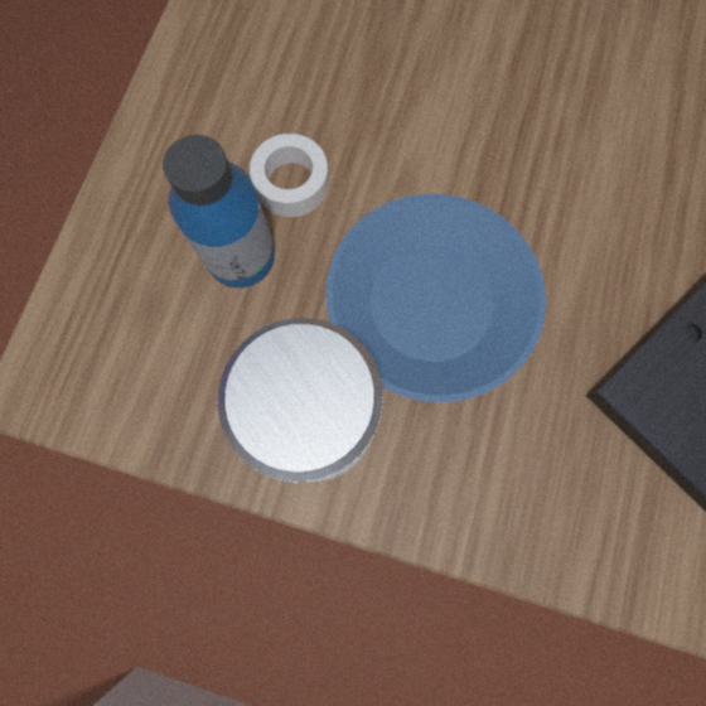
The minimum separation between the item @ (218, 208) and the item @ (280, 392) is 6.8cm.
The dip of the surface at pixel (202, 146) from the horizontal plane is 0°.
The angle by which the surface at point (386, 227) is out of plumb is 55°.
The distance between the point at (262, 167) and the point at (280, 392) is 19.7cm.
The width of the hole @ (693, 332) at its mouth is 1.2cm.
